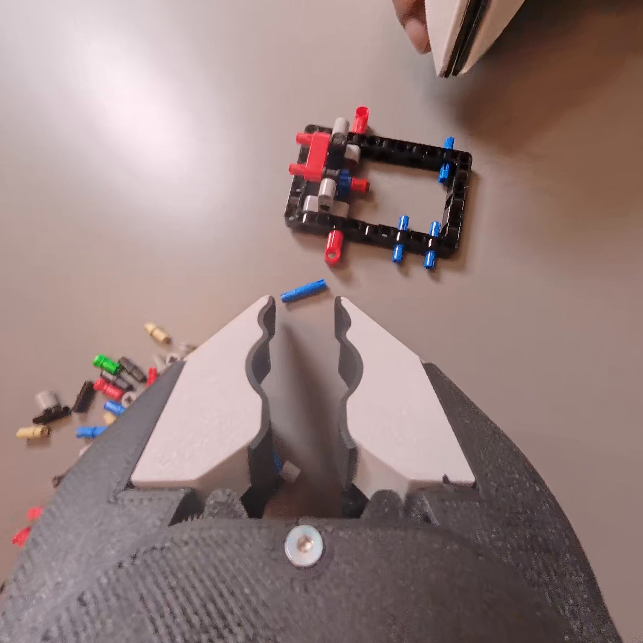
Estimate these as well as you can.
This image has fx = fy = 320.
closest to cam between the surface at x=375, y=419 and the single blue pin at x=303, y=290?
the surface at x=375, y=419
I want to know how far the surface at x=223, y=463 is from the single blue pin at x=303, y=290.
0.106m or so.
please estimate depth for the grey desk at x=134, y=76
0.188m or so.
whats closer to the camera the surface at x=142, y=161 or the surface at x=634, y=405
the surface at x=634, y=405
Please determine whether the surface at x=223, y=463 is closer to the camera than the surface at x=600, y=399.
yes
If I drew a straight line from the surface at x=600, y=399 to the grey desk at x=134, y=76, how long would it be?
I get 0.307m.
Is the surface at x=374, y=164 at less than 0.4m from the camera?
yes
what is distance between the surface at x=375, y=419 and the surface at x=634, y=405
Just about 0.154m.
